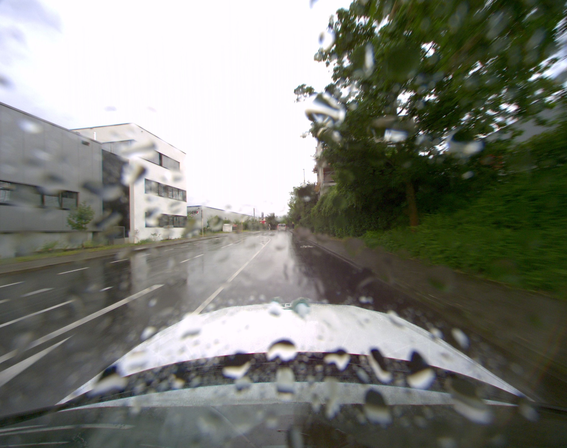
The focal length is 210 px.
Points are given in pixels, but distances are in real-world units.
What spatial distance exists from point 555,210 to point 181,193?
1301 inches

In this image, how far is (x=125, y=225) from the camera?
21.5 meters

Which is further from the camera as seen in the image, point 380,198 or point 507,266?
point 380,198

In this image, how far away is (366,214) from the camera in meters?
12.8

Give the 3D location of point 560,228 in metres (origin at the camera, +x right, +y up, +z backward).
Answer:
(5.62, -0.11, -4.36)

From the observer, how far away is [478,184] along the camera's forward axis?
25.8 feet

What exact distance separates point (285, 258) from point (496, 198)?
7171 mm

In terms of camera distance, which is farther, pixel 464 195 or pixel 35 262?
pixel 35 262

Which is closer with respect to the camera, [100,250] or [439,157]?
[439,157]

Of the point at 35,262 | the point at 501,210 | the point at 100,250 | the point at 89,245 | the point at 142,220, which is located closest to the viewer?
the point at 501,210

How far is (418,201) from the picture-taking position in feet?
32.9

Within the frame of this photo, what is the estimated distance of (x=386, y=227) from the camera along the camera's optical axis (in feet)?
38.4

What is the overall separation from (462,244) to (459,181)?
3.50 m

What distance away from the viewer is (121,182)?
69.9 feet

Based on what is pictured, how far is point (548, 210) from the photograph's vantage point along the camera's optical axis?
4.89 meters

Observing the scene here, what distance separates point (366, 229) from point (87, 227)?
17.7 meters

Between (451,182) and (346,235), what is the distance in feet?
23.6

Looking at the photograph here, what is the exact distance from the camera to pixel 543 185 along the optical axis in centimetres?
527

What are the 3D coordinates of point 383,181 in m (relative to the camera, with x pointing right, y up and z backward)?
(4.09, 1.74, -9.03)

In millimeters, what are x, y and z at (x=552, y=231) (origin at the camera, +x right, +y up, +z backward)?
(5383, -176, -4312)

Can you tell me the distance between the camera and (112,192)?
20.3m

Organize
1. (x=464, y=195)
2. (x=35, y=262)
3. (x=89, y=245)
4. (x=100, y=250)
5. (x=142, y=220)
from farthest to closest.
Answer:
(x=142, y=220), (x=89, y=245), (x=100, y=250), (x=35, y=262), (x=464, y=195)

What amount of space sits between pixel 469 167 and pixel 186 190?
31.6 m
